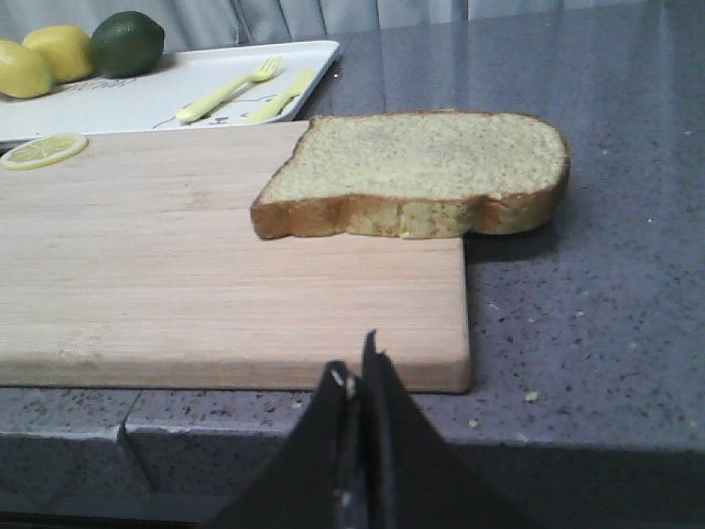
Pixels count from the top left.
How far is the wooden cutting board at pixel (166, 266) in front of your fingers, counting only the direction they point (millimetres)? 131 millimetres.
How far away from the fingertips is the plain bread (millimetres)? 162 millimetres.
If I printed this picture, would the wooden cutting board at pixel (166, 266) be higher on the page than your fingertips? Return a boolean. True.
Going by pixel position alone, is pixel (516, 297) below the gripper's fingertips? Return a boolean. False.
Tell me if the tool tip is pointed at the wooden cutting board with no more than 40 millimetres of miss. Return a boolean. False
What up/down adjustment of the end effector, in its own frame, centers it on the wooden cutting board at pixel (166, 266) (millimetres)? 22 millimetres down.
